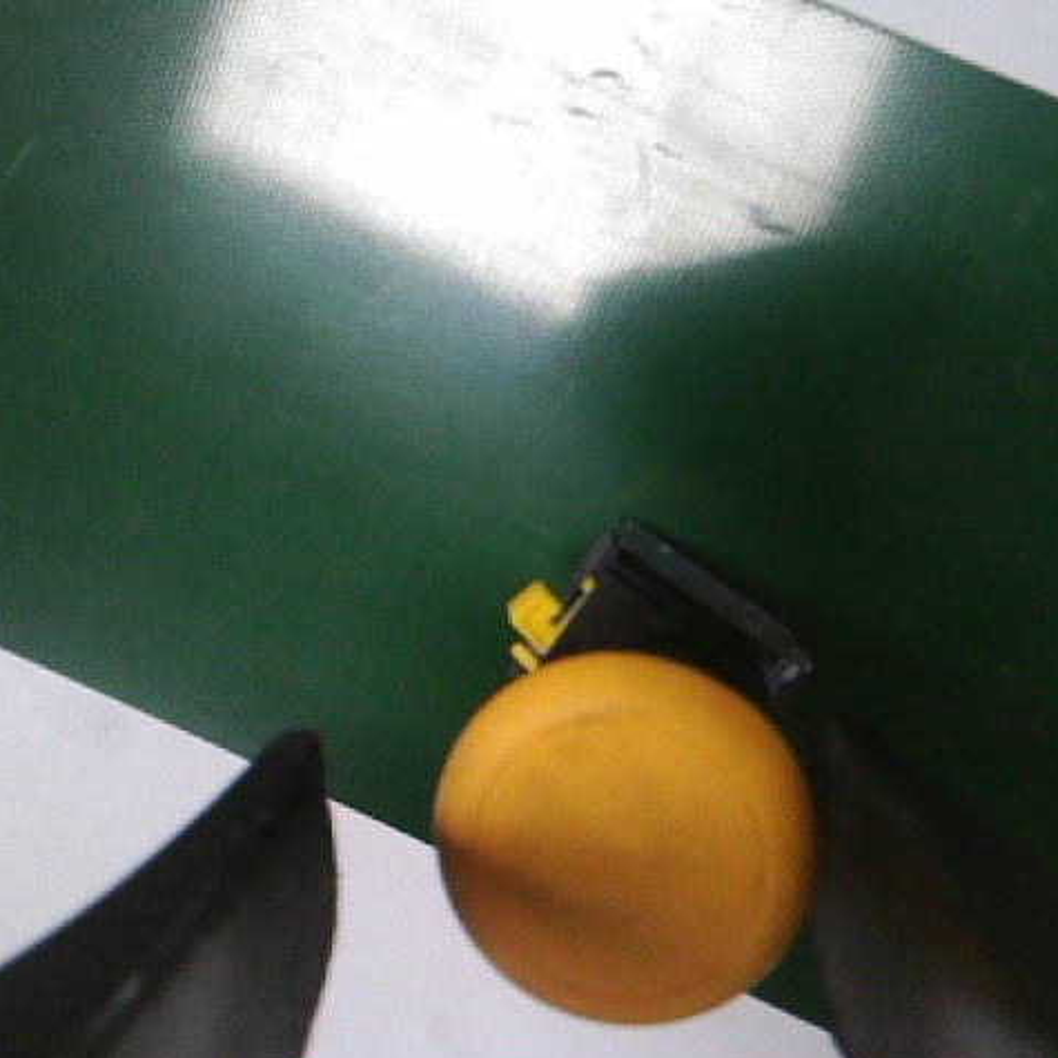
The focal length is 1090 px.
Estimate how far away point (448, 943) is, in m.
0.269
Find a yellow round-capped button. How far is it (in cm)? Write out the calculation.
Pixel: (624, 825)
Opposite edges: (437, 837), (814, 837)
Apparent size = 814 - 437 = 377 px
True size ≈ 3.8 cm
Distance = focal length * true size / apparent size = 1090 * 3.8 / 377 = 11.0 cm
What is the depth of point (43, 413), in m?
0.186
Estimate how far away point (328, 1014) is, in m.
0.275
